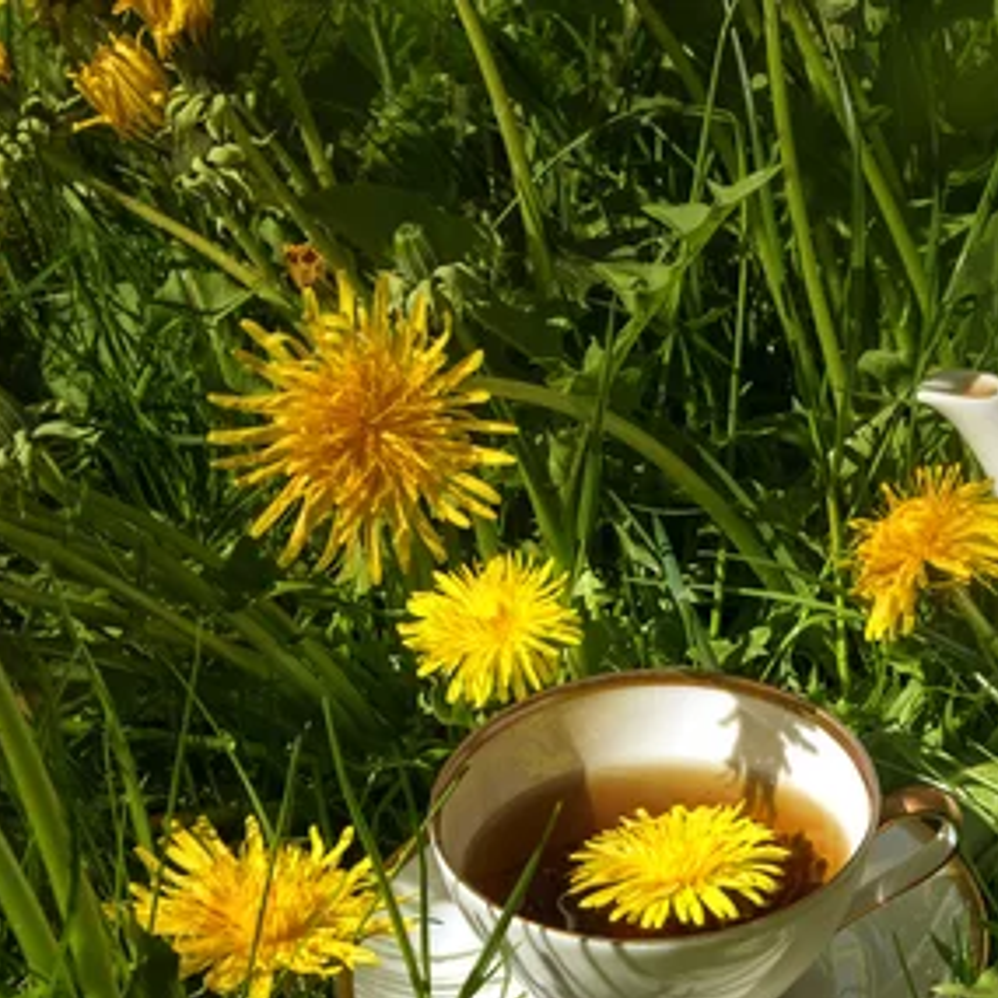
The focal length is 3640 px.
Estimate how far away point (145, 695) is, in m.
0.97
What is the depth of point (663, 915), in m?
0.83
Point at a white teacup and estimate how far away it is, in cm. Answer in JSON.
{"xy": [670, 737], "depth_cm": 90.6}
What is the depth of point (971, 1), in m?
1.04
